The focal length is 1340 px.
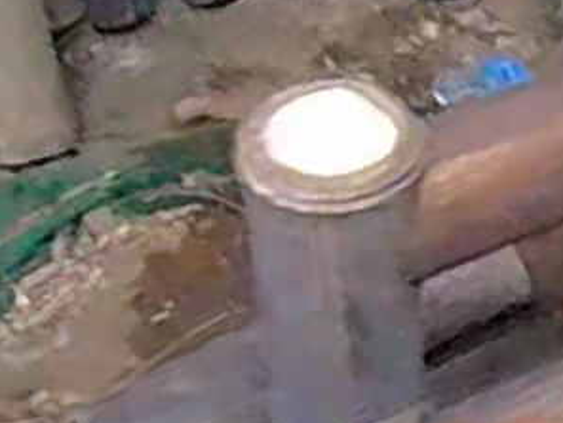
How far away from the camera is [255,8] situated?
135.1cm

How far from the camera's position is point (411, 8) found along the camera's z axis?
1357 mm

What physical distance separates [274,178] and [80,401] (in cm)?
56.3

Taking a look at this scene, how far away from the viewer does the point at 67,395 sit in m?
1.021

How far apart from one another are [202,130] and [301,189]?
2.222 ft

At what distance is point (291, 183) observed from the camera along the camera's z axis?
1.625ft

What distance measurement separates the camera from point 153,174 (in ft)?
3.751

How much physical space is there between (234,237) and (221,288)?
59mm

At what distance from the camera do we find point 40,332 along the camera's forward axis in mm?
1063

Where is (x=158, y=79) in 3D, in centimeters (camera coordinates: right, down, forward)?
(-12.4, -13.4, 136.2)

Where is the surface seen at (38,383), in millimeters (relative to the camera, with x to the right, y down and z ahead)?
(-185, 131, 1031)

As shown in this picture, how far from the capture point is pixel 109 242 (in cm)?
111.2

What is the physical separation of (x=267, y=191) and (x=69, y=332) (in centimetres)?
59.7

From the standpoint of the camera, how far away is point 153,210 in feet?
3.703

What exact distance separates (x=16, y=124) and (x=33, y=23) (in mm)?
105

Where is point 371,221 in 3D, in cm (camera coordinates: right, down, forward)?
(3.4, 0.4, 50.0)

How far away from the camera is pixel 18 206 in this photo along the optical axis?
112.9 cm
